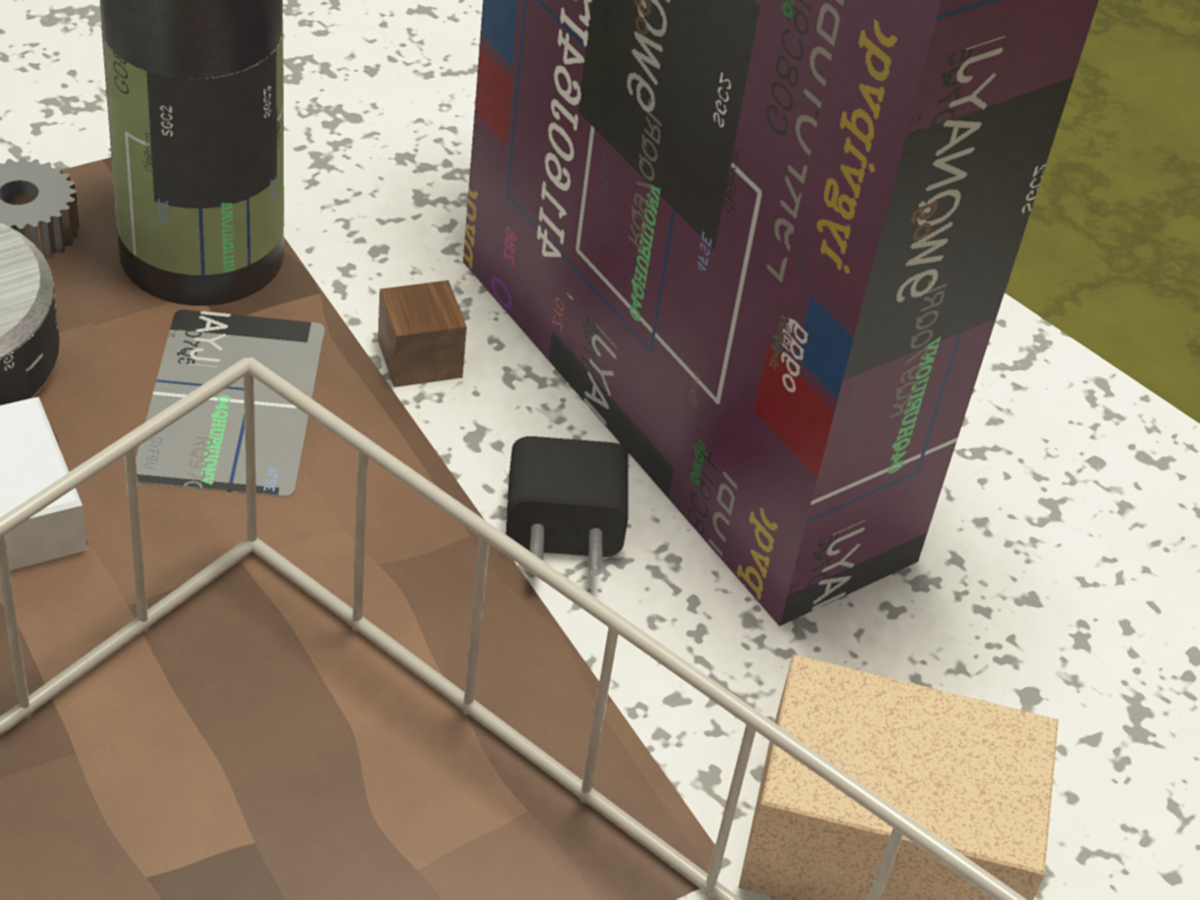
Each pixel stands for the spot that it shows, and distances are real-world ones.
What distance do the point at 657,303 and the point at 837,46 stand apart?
145 millimetres

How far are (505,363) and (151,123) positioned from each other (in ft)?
0.490

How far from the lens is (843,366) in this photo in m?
0.598

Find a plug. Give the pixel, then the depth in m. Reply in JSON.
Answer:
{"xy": [568, 497], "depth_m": 0.674}

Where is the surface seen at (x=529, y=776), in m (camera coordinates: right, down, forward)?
(-0.021, 0.098, 0.629)

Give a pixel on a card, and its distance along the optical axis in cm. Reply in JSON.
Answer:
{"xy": [219, 422], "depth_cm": 71.7}

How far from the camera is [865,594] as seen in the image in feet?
2.277

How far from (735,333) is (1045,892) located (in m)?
0.191

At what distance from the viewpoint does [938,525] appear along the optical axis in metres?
0.720

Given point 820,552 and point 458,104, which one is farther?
point 458,104

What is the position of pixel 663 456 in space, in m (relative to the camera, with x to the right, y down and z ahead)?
(0.021, 0.002, 0.707)

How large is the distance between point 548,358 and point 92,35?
260mm

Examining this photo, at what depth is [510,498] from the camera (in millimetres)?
677

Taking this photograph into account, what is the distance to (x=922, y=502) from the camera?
679 mm

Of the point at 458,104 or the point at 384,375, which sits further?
the point at 458,104

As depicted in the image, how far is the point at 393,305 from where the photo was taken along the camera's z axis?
0.732 m

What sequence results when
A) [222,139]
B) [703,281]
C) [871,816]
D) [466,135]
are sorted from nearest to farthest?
[871,816] < [703,281] < [222,139] < [466,135]

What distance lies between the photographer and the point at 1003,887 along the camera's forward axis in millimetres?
517

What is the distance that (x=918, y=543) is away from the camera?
69.7cm
